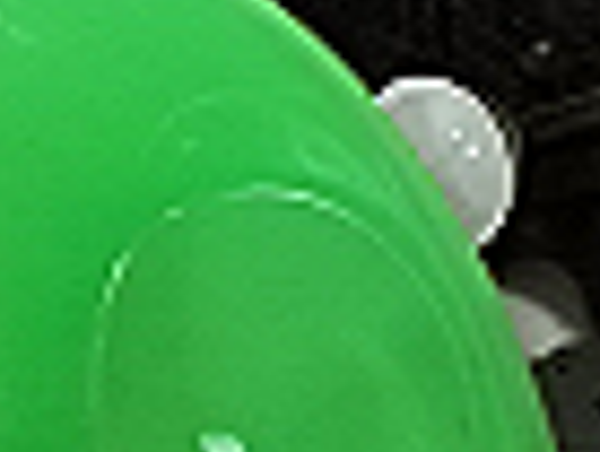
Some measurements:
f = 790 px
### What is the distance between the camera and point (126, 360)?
About 7.5 inches.

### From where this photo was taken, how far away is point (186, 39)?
About 5.0 inches.

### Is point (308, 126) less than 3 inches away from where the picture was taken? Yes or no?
No.

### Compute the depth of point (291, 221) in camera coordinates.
About 6.4 inches.

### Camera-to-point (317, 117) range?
About 4.8 inches.

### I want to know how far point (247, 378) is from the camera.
About 6.8 inches.

